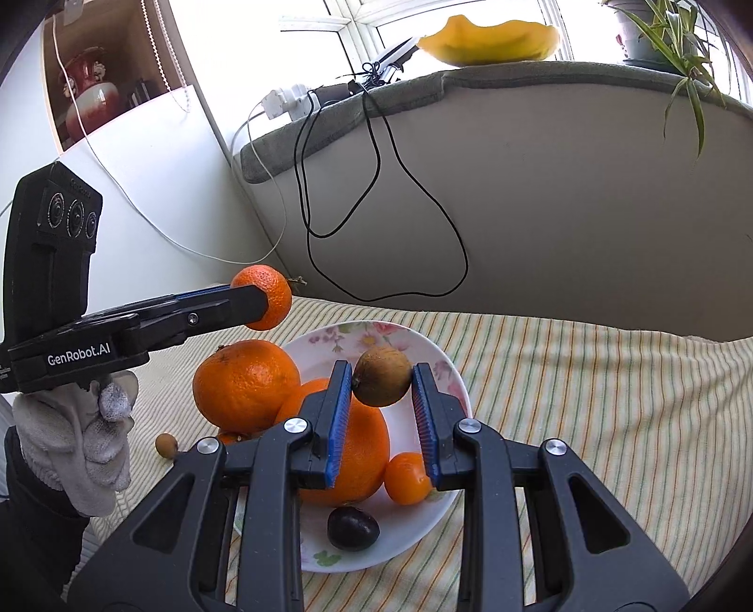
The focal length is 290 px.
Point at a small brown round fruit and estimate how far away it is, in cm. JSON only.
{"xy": [382, 370], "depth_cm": 11.4}
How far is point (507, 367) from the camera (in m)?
0.18
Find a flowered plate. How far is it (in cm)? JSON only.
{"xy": [315, 351], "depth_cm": 22.4}
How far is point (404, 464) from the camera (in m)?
0.12
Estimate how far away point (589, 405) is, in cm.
13.5
